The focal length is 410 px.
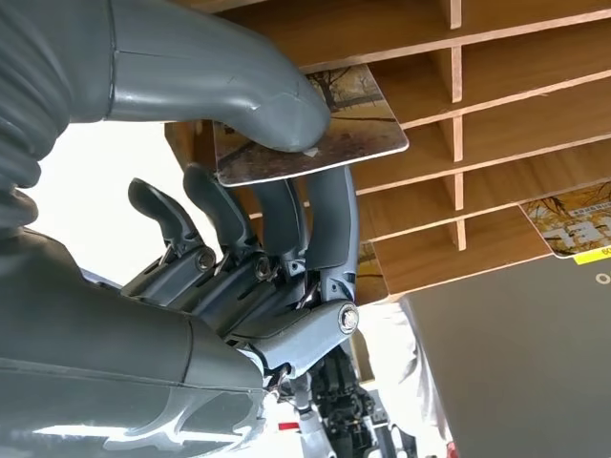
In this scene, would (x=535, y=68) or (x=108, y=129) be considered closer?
(x=535, y=68)

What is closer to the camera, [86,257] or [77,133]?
[77,133]

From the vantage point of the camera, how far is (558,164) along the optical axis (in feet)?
0.585

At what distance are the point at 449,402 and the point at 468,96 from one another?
222 millimetres

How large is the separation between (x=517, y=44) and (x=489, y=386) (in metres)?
0.227

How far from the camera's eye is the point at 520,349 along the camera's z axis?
11.46 inches

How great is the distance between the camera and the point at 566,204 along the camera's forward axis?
17.0 cm

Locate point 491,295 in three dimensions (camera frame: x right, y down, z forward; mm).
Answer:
(149, 53, 323)

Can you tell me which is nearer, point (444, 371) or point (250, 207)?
point (250, 207)

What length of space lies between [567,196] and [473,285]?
172 millimetres

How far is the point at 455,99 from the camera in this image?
148 mm

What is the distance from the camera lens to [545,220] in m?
0.168

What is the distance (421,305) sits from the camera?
0.335 metres

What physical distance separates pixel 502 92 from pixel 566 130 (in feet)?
0.119

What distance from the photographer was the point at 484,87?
5.92 inches

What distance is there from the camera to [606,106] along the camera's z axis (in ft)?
0.537

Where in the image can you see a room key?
[352,139]

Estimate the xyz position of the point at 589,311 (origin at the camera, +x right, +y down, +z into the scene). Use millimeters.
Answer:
(210, 61, 293)
